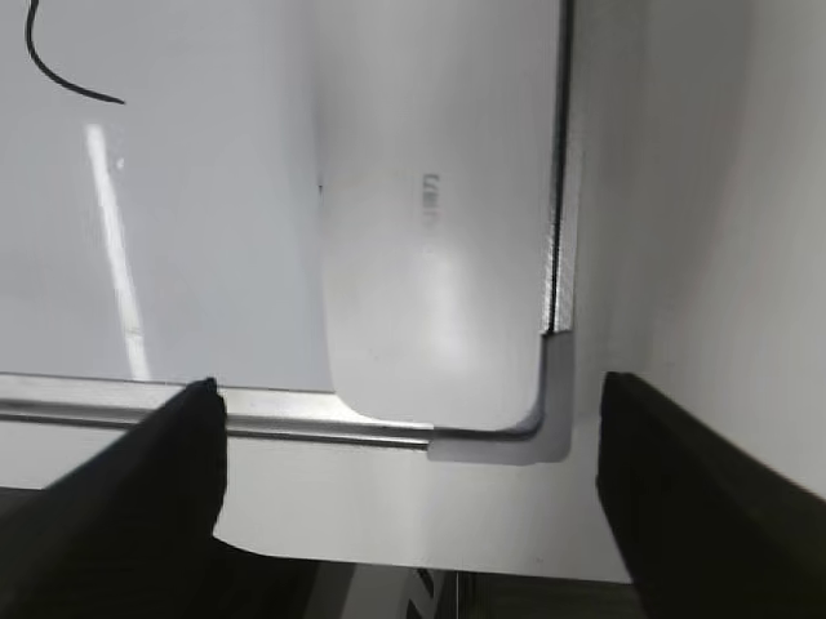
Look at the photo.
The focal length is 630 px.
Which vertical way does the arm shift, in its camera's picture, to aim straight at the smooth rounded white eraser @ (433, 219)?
Up
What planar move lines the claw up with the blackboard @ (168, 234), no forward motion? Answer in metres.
0.080 m left; 0.000 m up
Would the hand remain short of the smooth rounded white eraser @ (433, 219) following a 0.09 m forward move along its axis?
No
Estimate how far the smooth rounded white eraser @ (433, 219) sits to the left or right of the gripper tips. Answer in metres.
0.007 m right
